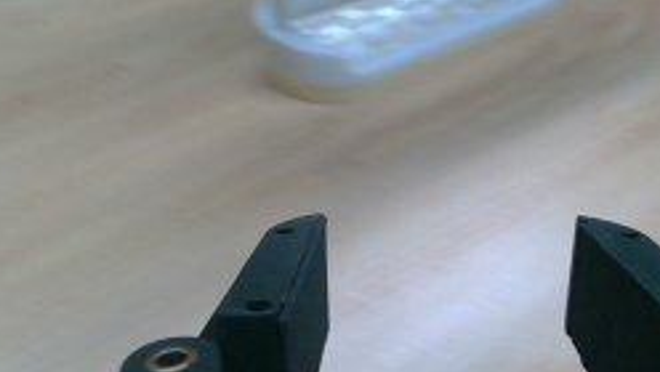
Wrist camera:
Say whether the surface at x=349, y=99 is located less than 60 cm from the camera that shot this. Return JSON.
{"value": true}
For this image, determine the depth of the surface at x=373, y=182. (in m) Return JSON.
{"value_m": 0.220}
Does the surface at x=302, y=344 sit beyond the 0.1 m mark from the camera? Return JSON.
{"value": false}
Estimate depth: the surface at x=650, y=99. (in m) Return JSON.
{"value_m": 0.251}
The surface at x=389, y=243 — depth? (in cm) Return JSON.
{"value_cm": 19.8}
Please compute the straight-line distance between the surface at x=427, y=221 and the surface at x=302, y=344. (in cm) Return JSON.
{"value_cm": 13.1}
